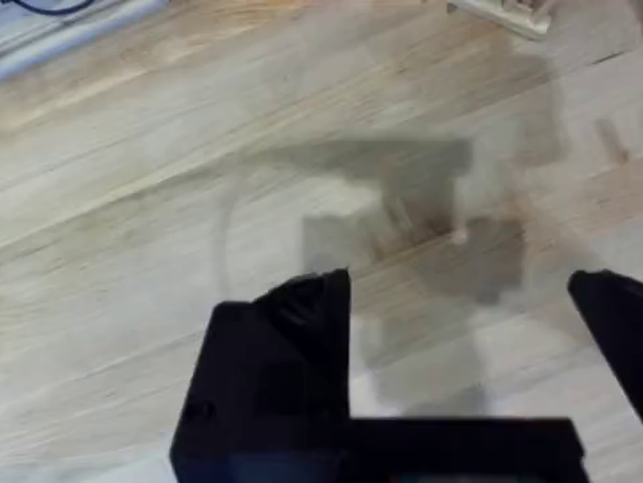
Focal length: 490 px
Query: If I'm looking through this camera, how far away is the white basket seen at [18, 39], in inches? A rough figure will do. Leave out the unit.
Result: 17
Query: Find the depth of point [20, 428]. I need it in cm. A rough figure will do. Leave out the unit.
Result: 47
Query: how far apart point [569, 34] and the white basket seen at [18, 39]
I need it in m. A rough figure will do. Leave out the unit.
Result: 0.47
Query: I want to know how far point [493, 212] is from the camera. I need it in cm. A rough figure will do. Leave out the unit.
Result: 42
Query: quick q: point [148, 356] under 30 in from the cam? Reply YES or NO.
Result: YES
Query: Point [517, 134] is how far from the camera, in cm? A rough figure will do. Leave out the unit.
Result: 42
